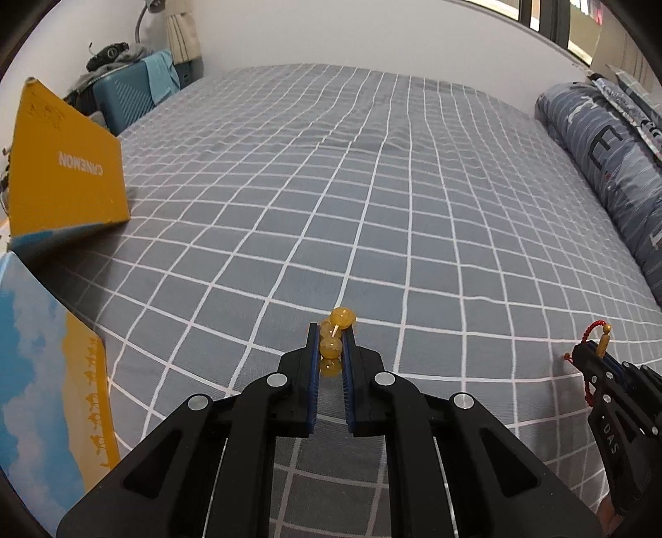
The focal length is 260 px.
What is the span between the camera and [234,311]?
0.588 feet

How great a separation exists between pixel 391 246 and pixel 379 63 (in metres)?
0.881

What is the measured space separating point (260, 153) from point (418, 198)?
0.252m

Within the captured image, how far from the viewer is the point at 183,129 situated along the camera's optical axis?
1.541 feet

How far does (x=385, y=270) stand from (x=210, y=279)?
0.487 feet

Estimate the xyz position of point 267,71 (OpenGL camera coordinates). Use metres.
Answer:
(-0.226, 0.733, -0.696)

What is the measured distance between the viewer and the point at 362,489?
104 mm

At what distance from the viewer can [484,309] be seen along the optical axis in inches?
7.37

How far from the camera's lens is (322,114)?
0.495m

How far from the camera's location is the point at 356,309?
18.6 centimetres

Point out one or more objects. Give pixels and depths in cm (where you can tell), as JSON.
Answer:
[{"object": "yellow box", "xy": [62, 166]}, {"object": "amber bead bracelet", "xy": [332, 347]}, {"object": "bed", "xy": [372, 186], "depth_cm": 30.3}]

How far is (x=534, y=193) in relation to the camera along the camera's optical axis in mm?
353

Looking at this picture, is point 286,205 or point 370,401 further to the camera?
point 286,205

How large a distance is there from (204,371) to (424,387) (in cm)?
14.6

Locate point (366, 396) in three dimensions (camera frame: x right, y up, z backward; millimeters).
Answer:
(11, -38, -70)

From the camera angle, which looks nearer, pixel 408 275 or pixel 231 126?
pixel 408 275

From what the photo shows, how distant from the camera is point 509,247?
0.243 metres

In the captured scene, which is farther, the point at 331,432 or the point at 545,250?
the point at 545,250
